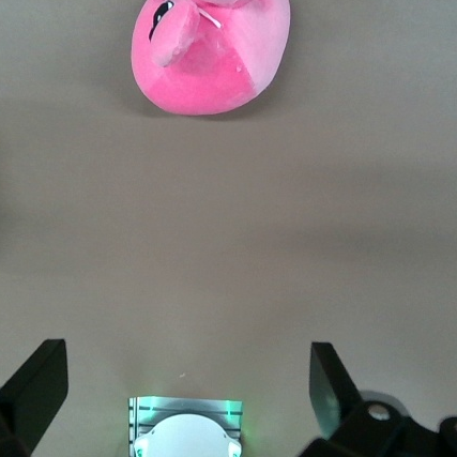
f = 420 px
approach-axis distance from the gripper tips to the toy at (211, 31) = 23.8 centimetres
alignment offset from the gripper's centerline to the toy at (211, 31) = right 0.5 centimetres, up 18.9 centimetres
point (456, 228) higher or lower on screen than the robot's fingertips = higher
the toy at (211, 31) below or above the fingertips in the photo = above
